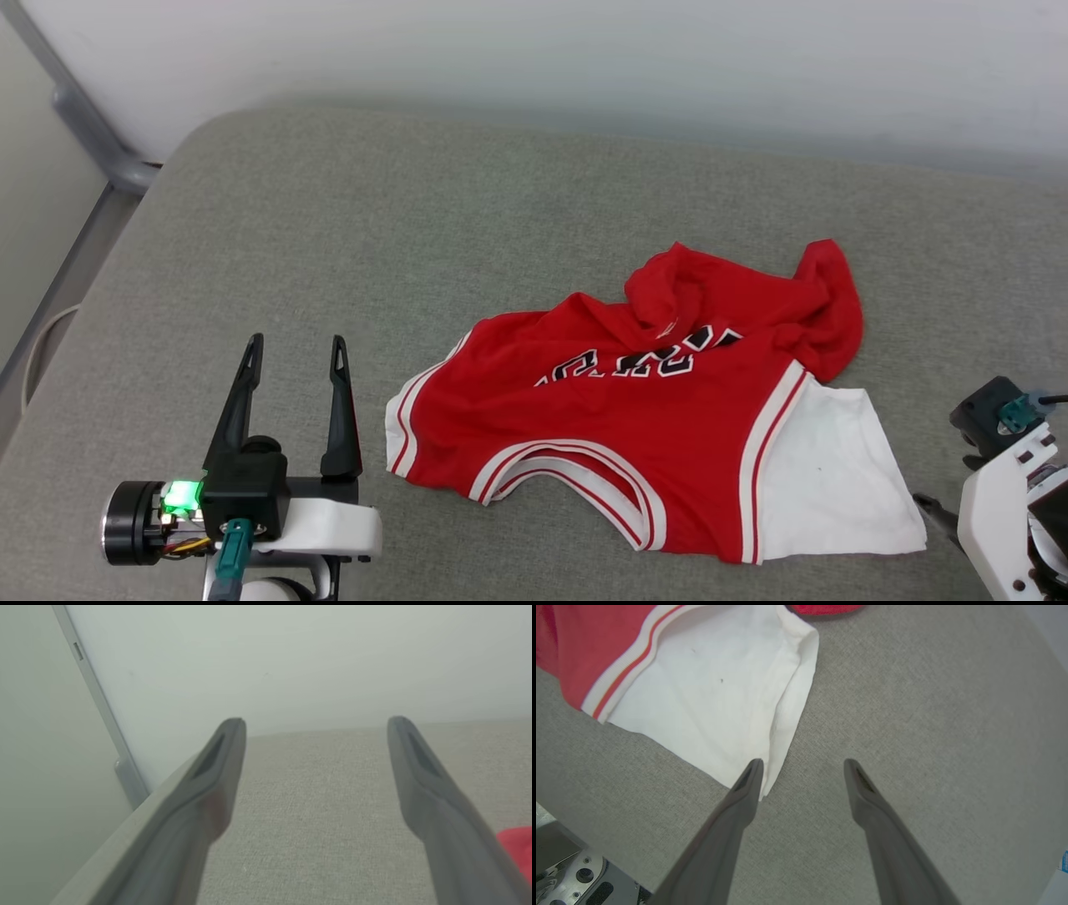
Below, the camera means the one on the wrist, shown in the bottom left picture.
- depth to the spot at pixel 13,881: 28.3 in.
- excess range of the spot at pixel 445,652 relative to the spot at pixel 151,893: 18.9 in.
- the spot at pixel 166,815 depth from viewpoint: 3.2 in.
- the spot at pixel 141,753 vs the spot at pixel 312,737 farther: The spot at pixel 141,753.
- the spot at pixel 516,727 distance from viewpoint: 15.8 in.
